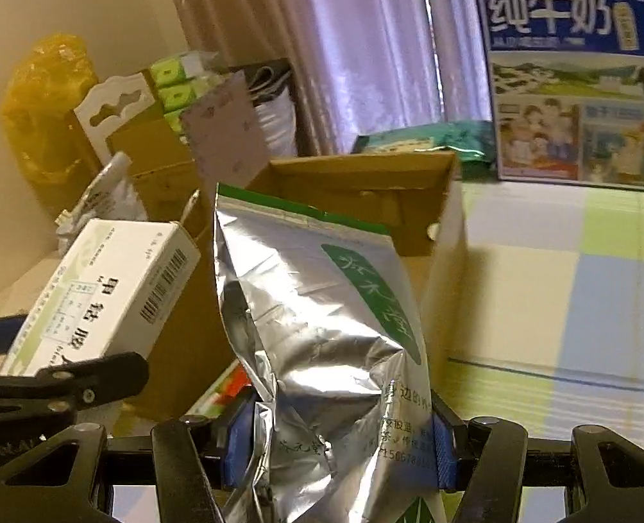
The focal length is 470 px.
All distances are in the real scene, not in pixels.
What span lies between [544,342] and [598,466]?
0.362m

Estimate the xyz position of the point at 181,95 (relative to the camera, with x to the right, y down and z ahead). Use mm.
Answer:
(-435, -514, 1378)

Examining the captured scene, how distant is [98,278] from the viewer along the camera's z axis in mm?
209

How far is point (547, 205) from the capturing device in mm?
555

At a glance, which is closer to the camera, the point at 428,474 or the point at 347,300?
the point at 428,474

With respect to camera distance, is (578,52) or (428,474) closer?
(428,474)

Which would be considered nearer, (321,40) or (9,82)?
(9,82)

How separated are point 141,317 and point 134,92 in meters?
1.464

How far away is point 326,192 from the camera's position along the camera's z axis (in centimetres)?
52.2

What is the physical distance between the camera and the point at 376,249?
159 mm

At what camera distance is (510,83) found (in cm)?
53.0

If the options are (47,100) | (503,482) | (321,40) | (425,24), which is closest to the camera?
(503,482)

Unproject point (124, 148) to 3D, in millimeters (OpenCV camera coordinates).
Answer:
(-528, -304, 1183)

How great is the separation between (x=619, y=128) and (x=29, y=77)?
1.537 m

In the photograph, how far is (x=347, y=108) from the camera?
169.9cm

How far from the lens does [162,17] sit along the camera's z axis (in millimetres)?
1768

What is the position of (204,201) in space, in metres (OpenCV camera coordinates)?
(-0.305, -0.157, 1.222)

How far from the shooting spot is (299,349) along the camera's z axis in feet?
0.395

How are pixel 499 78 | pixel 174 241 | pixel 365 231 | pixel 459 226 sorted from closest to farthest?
pixel 365 231, pixel 174 241, pixel 459 226, pixel 499 78

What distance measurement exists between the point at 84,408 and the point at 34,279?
4.994 ft

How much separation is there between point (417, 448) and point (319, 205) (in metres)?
0.443

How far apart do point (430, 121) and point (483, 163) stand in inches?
42.49

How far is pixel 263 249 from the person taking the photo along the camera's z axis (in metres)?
0.143
